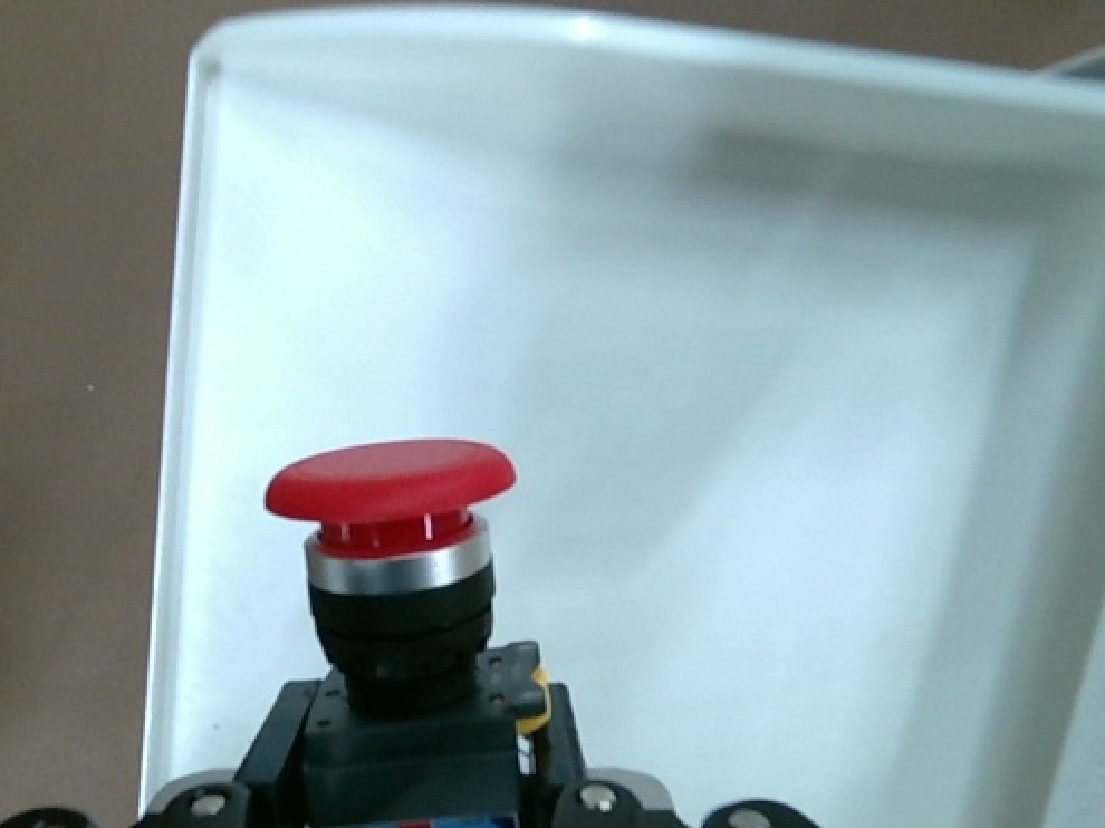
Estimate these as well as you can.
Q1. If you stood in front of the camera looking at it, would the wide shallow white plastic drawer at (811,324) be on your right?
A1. no

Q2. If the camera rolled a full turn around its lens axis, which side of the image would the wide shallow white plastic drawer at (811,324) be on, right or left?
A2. right

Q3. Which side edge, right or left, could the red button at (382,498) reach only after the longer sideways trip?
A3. right

